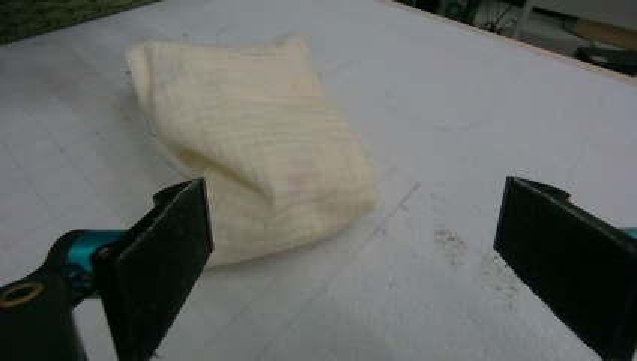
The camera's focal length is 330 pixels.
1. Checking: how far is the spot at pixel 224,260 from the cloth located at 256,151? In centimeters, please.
5
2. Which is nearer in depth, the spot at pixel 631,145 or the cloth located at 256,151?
cloth located at 256,151
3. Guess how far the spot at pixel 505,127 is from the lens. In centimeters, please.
26
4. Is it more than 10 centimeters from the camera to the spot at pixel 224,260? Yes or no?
Yes.
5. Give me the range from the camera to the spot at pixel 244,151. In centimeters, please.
15
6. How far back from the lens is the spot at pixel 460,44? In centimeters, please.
36
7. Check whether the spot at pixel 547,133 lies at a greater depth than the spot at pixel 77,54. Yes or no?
No.
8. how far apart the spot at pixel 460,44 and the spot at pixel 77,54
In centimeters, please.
39
